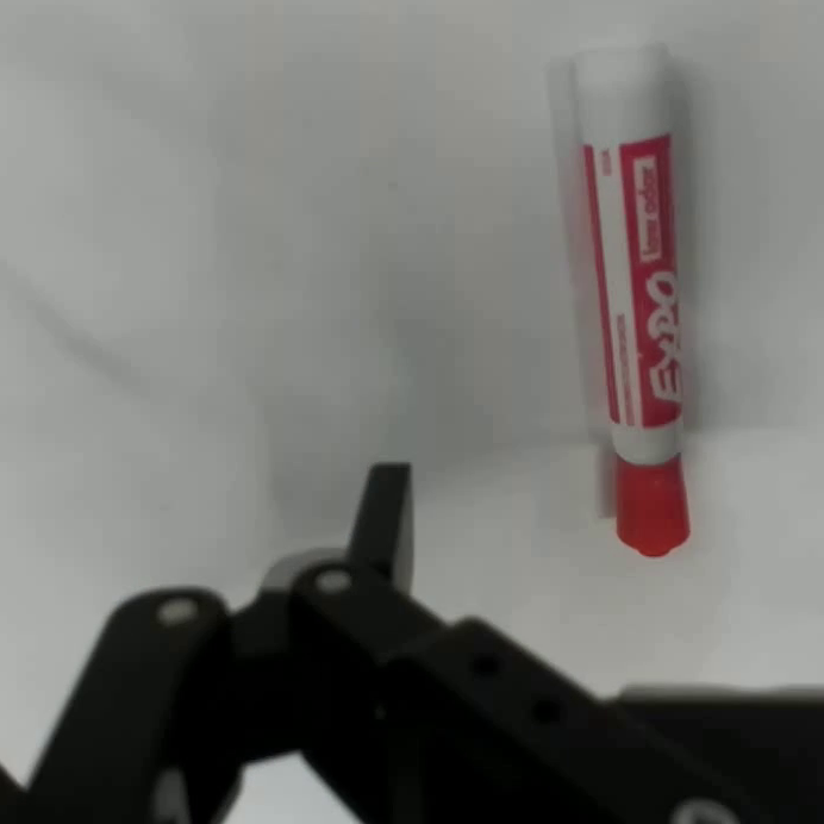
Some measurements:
Which side of the marker at (619, 75) would you tap to send it toward the middle of the picture, left or right?
Answer: Right.
If someone accidentally deleted half the image and the red cap at (650, 486) survived, which half went, right or left?
Answer: Left.
